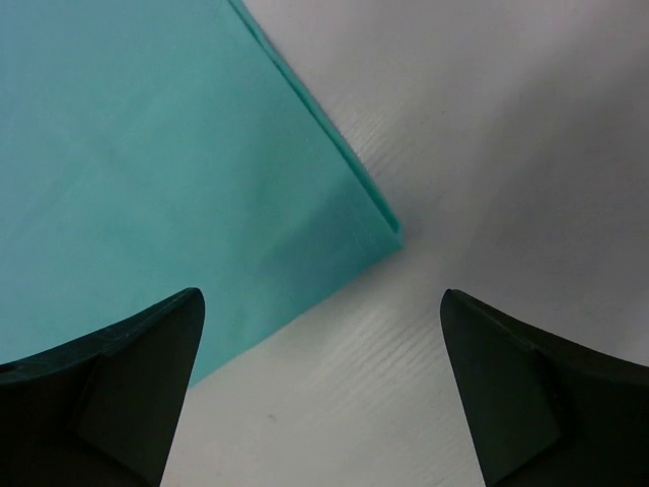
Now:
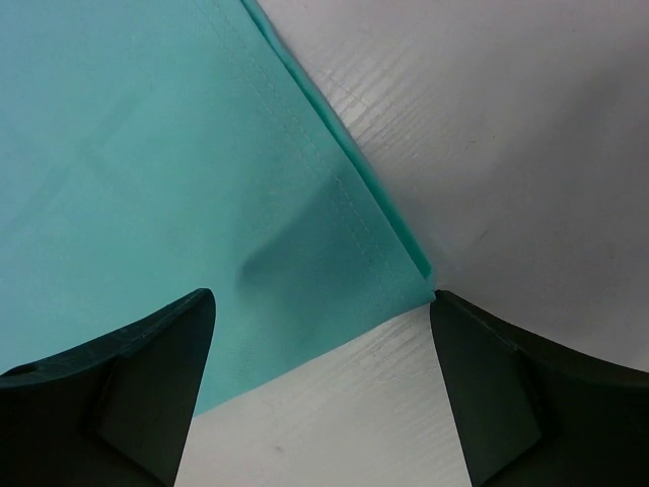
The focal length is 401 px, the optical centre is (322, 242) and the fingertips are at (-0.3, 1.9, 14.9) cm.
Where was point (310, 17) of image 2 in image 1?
[298, 20]
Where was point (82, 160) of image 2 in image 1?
[98, 152]
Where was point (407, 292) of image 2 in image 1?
[380, 246]
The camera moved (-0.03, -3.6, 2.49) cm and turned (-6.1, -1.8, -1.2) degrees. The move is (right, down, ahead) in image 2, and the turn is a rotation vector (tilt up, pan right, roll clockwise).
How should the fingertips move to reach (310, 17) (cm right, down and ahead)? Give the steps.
Same point in image 1: (298, 20)
Lens distortion: small
With the camera's turn undone = (298, 20) rotated by (6.1, 1.8, 1.2) degrees = (315, -40)
Shift in y = -40 − 17 = -57 px
Pixels from centre = -40 − 242 = -282 px
Depth = (focal length × move down − pixels from centre × move ahead) ÷ shift = (401 × (-3.6) − (-282) × 2.49) ÷ (-57) = (-1443.6 − (-702.18)) ÷ (-57) = -741.42 ÷ (-57) = 13.0 cm
Right of the camera = (x − centre x) × depth ÷ focal length = (310 − 322) × 13.0 ÷ 401 = -0.4 cm
Down from the camera = (y − centre y) × depth ÷ focal length = (17 − 242) × 13.0 ÷ 401 = -7.3 cm
Offset = (right, down, depth) − fingertips = (-0.4, -7.3, 13.0) − (-0.3, 1.9, 14.9) = (-0.1, -9.2, -1.9) cm
Between the fingers? no
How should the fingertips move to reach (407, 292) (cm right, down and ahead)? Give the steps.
Same point in image 1: (380, 246)
Lens distortion: small
With the camera's turn undone = (380, 246) rotated by (6.1, 1.8, 1.2) degrees = (394, 204)
Shift in y = 204 − 292 = -88 px
Pixels from centre = 204 − 242 = -38 px
Depth = (focal length × move down − pixels from centre × move ahead) ÷ shift = (401 × (-3.6) − (-38) × 2.49) ÷ (-88) = (-1443.6 − (-94.62)) ÷ (-88) = -1348.98 ÷ (-88) = 15.3 cm
Right of the camera = (x − centre x) × depth ÷ focal length = (407 − 322) × 15.3 ÷ 401 = 3.2 cm
Down from the camera = (y − centre y) × depth ÷ focal length = (292 − 242) × 15.3 ÷ 401 = 1.9 cm
Offset = (right, down, depth) − fingertips = (3.2, 1.9, 15.3) − (-0.3, 1.9, 14.9) = (3.5, 0.0, 0.4) cm
Between the fingers? maybe
